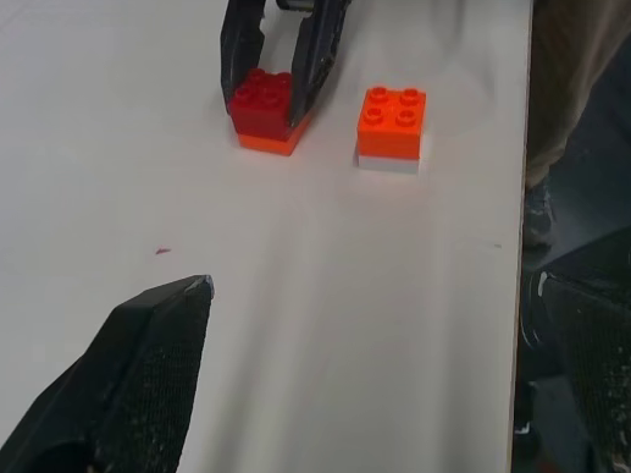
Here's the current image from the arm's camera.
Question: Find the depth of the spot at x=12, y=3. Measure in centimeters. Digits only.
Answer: 39.3

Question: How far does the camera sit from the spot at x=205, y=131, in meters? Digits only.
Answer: 0.278

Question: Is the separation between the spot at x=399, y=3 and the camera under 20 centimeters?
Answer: nope

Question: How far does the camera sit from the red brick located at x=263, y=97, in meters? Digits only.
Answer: 0.246

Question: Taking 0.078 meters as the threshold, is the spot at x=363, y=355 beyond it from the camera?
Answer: yep

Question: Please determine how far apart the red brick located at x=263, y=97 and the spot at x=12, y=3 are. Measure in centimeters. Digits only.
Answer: 28.3

